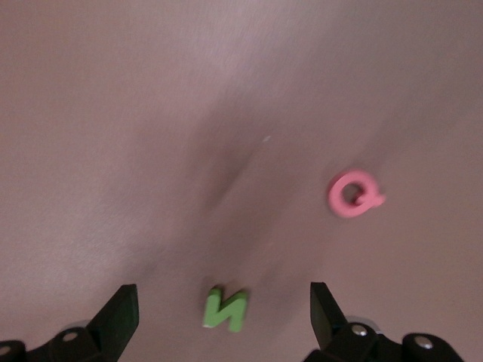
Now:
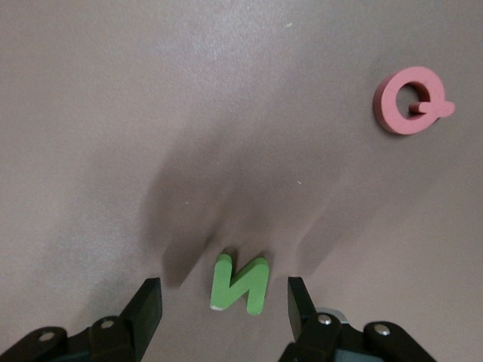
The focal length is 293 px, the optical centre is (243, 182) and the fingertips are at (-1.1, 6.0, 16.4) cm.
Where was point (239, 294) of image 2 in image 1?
[224, 317]
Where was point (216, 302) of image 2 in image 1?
[208, 322]
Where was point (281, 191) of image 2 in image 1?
[258, 248]
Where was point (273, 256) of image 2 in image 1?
[250, 292]
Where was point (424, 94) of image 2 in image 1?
[363, 190]
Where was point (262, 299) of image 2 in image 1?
[240, 322]
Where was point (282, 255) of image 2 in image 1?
[257, 292]
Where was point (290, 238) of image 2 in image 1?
[263, 280]
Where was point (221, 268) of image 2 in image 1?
[213, 299]
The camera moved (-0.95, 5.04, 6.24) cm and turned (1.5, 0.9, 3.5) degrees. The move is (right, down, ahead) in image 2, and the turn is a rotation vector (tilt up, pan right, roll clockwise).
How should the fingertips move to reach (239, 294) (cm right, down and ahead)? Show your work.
Same point in image 1: (224, 317)
Lens distortion: small
Without the rotation = (224, 317) rotated by (-1.5, -0.9, -3.5) degrees = (228, 328)
Parallax in y = 328 - 294 = 34 px
Pixels from centre = 328 - 182 = 146 px
Depth = (focal length · move down - pixels from centre · move ahead) / parallax = (293 · 5.04 - 146 · 6.24) / 34 = (1476.72 - 911.04) / 34 = 565.68 / 34 = 16.6 cm
Right of the camera = (x - centre x) · depth / focal length = (239 - 243) · 16.6 / 293 = -0.2 cm
Down from the camera = (y - centre y) · depth / focal length = (294 - 182) · 16.6 / 293 = 6.3 cm
Offset = (right, down, depth) - fingertips = (-0.2, 6.3, 16.6) - (-1.1, 6.0, 16.4) = (0.9, 0.3, 0.2) cm
Would the fingertips close on that exact spot? yes
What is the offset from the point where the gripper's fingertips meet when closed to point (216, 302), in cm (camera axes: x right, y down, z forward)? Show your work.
Same point in image 1: (208, 322)
Lens distortion: small
Without the rotation = (208, 322) rotated by (-1.5, -0.9, -3.5) degrees = (212, 334)
Parallax in y = 334 - 302 = 32 px
Pixels from centre = 334 - 182 = 152 px
Depth = (focal length · move down - pixels from centre · move ahead) / parallax = (293 · 5.04 - 152 · 6.24) / 32 = (1476.72 - 948.48) / 32 = 528.24 / 32 = 16.5 cm
Right of the camera = (x - centre x) · depth / focal length = (216 - 243) · 16.5 / 293 = -1.5 cm
Down from the camera = (y - centre y) · depth / focal length = (302 - 182) · 16.5 / 293 = 6.8 cm
Offset = (right, down, depth) - fingertips = (-1.5, 6.8, 16.5) - (-1.1, 6.0, 16.4) = (-0.4, 0.8, 0.1) cm
Would the fingertips close on that exact spot? yes
